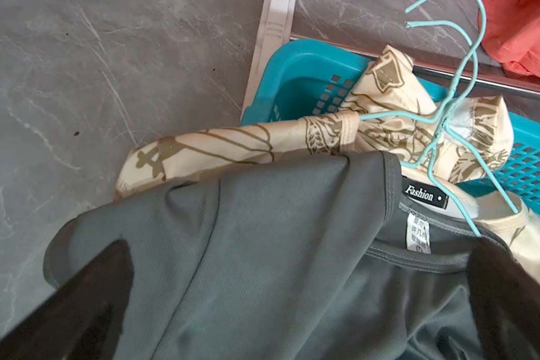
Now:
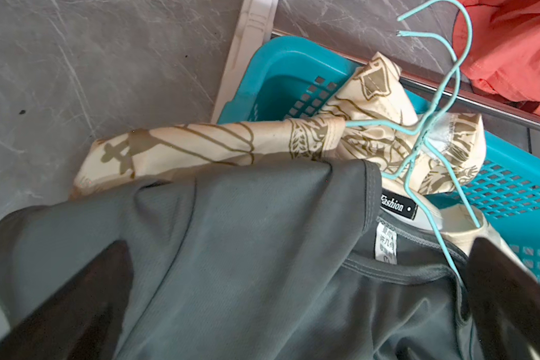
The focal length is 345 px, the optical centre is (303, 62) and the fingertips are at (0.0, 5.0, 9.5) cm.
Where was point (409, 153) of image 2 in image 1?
[431, 141]
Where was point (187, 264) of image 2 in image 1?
[217, 255]
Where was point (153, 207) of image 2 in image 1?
[182, 205]
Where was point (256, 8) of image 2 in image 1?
[273, 17]
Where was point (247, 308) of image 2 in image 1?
[278, 295]
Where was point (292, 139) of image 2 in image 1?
[307, 136]
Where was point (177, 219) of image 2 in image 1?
[204, 215]
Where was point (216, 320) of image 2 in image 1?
[249, 306]
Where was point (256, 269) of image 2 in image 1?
[284, 259]
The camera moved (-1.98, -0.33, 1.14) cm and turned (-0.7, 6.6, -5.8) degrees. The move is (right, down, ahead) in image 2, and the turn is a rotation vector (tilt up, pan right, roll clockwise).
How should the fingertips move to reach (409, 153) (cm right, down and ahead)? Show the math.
In image 1: (431, 141)
Lens distortion: small
With the camera's turn undone = (431, 141) rotated by (0.7, -6.6, 5.8) degrees = (379, 144)
Disparity in x = 379 - 409 = -30 px
Pixels from centre = 379 - 303 = 76 px
Depth = (focal length * move right - pixels from centre * move ahead) / disparity = (345 * (-1.98) - 76 * 1.14) / (-30) = (-683.1 - 86.64) / (-30) = -769.74 / (-30) = 25.7 cm
Right of the camera ~ 7.9 cm
Down from the camera ~ 6.4 cm
Offset = (right, down, depth) - fingertips = (7.9, 6.4, 25.7) - (0.0, 5.0, 9.5) = (7.9, 1.4, 16.2) cm
If I closed now, would that point be between the fingertips? no
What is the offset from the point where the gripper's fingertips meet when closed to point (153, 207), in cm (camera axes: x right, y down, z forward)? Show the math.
In image 1: (182, 205)
Lens distortion: small
With the camera's turn undone = (182, 205) rotated by (0.7, -6.6, 5.8) degrees = (121, 192)
Disparity in x = 121 - 153 = -32 px
Pixels from centre = 121 - 303 = -182 px
Depth = (focal length * move right - pixels from centre * move ahead) / disparity = (345 * (-1.98) - (-182) * 1.14) / (-32) = (-683.1 - (-207.48)) / (-32) = -475.62 / (-32) = 14.9 cm
Right of the camera ~ -6.5 cm
Down from the camera ~ 5.9 cm
Offset = (right, down, depth) - fingertips = (-6.5, 5.9, 14.9) - (0.0, 5.0, 9.5) = (-6.5, 0.9, 5.4) cm
If I closed now, would that point be between the fingertips? no
